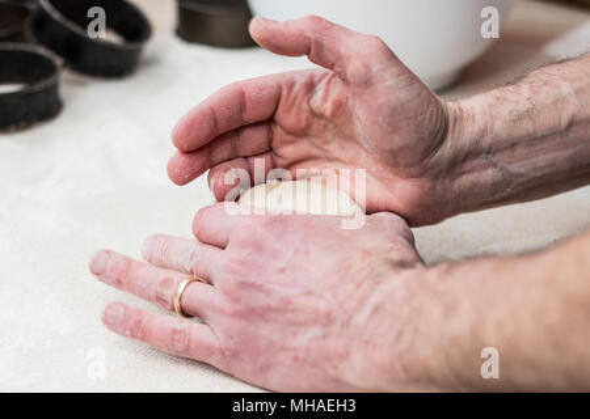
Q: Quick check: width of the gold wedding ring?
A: Approx. 0.021 m.
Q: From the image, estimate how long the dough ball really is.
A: Approx. 0.074 m.
